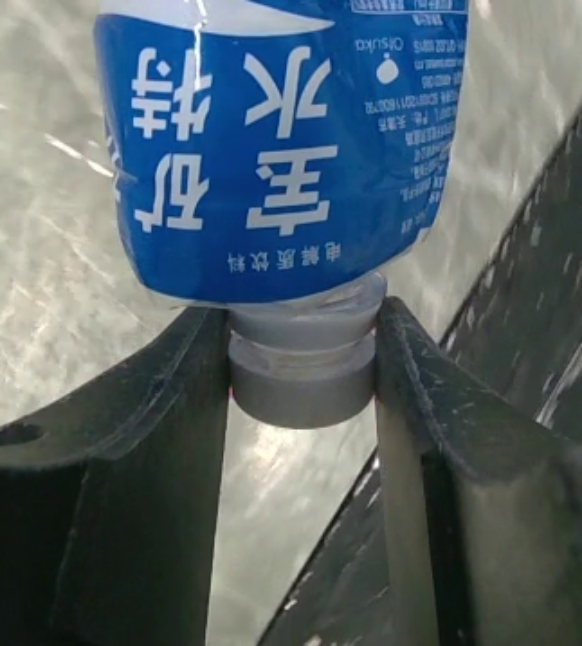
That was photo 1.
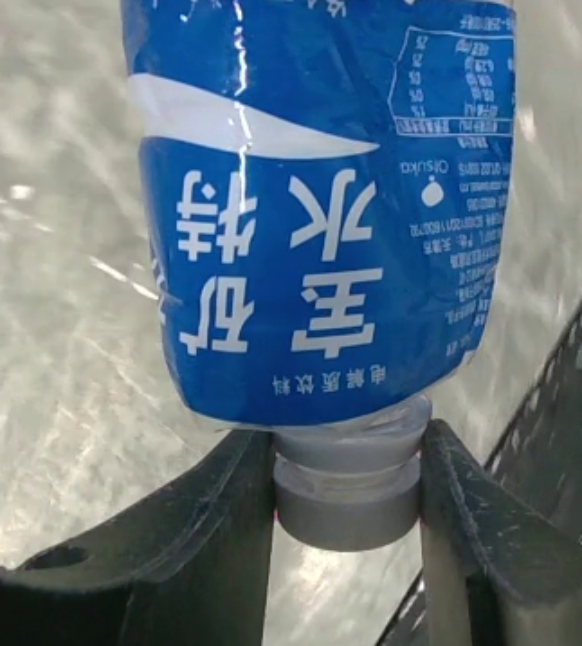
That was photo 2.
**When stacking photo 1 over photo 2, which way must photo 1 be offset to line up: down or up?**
Down

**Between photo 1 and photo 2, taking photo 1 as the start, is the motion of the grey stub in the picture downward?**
Yes

